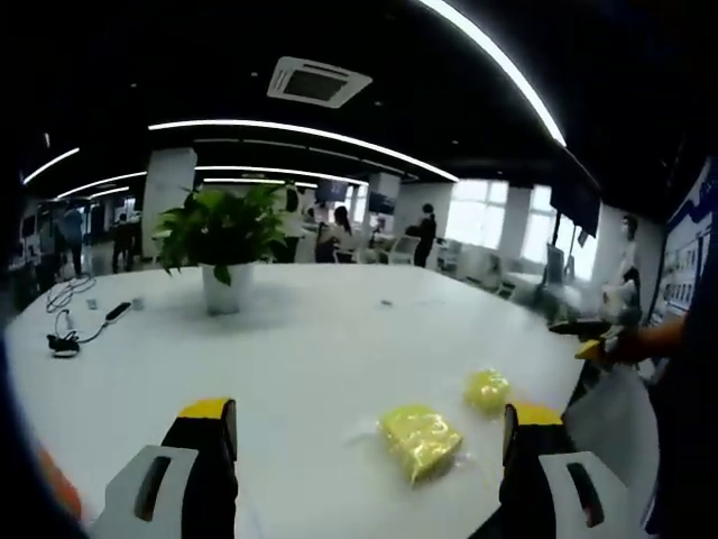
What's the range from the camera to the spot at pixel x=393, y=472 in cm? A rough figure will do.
~22 centimetres
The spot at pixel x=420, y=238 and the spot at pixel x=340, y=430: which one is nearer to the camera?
the spot at pixel x=340, y=430
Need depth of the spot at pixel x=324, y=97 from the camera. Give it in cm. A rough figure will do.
~195 centimetres
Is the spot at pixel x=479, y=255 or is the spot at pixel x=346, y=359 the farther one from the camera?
the spot at pixel x=479, y=255
